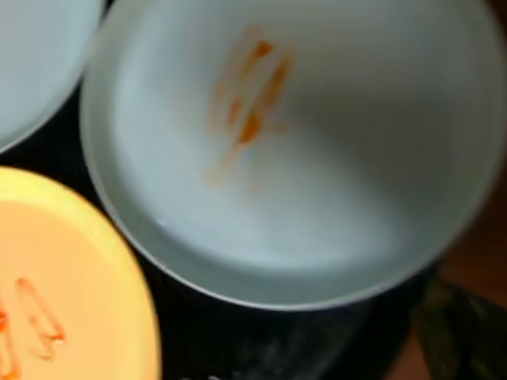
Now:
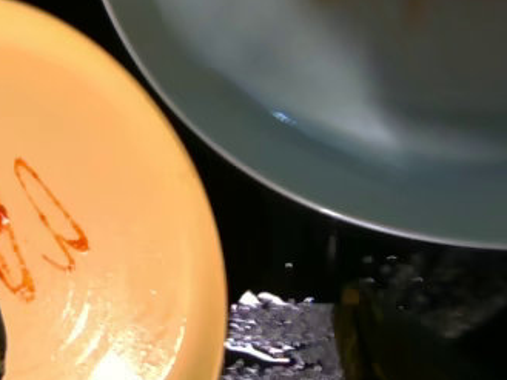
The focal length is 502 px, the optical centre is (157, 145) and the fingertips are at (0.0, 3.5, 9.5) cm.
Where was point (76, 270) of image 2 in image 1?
[53, 358]
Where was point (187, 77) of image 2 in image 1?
[140, 223]
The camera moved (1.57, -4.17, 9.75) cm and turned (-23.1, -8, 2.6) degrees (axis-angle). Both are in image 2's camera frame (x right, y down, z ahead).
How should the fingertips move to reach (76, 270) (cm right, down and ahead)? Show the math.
In image 1: (53, 358)
Lens distortion: small
With the camera's turn undone = (53, 358) rotated by (23.1, 8, -2.6) degrees = (135, 145)
Shift in y = 145 - 270 = -125 px
Pixels from centre = 145 - 145 = 0 px
Depth = (focal length * move down - pixels from centre * move ahead) / shift = (502 * (-4.17) - 0 * 9.75) / (-125) = (-2093.34 - 0) / (-125) = -2093.34 / (-125) = 16.7 cm
Right of the camera = (x - centre x) * depth / focal length = (76 - 157) * 16.7 / 502 = -2.7 cm
Down from the camera = (y - centre y) * depth / focal length = (270 - 145) * 16.7 / 502 = 4.2 cm
From the fingertips = (right, down, depth) - fingertips = (-2.7, 4.2, 16.7) - (0.0, 3.5, 9.5) = (-2.7, 0.7, 7.2) cm
Would the fingertips close on that exact spot? no
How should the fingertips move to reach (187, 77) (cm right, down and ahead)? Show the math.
In image 1: (140, 223)
Lens distortion: small
With the camera's turn undone = (140, 223) rotated by (23.1, 8, -2.6) degrees = (211, 16)
Shift in y = 16 - 77 = -61 px
Pixels from centre = 16 - 145 = -129 px
Depth = (focal length * move down - pixels from centre * move ahead) / shift = (502 * (-4.17) - (-129) * 9.75) / (-61) = (-2093.34 - (-1257.75)) / (-61) = -835.59 / (-61) = 13.7 cm
Right of the camera = (x - centre x) * depth / focal length = (187 - 157) * 13.7 / 502 = 0.8 cm
Down from the camera = (y - centre y) * depth / focal length = (77 - 145) * 13.7 / 502 = -1.9 cm
From the fingertips = (right, down, depth) - fingertips = (0.8, -1.9, 13.7) - (0.0, 3.5, 9.5) = (0.8, -5.4, 4.2) cm
Would the fingertips close on that exact spot? no
